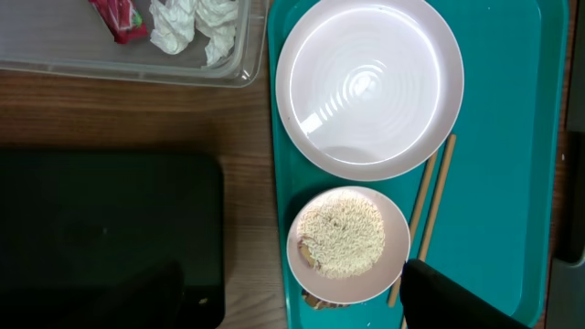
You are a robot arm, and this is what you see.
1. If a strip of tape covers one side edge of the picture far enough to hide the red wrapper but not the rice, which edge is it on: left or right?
left
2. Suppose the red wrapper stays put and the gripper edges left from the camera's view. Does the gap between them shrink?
yes
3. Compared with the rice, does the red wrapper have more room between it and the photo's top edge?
no
